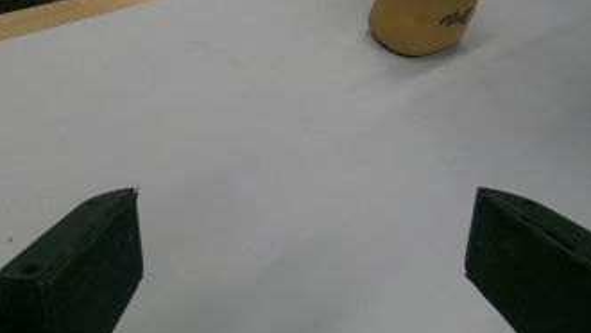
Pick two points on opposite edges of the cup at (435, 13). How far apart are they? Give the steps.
Real size ≈ 8.1 cm
Opposite edges: (369, 13), (473, 13)
Size in pixels = 473 − 369 = 104 px
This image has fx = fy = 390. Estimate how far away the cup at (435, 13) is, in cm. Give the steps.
Depth = focal length × real size ÷ size in pixels = 390 × 8.1 ÷ 104 = 30.4 cm
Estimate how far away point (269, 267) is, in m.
0.199
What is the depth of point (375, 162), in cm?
24.8
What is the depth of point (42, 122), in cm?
26.5
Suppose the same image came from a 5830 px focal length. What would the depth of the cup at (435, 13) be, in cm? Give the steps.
Depth = focal length × real size ÷ size in pixels = 5830 × 8.1 ÷ 104 = 454.1 cm
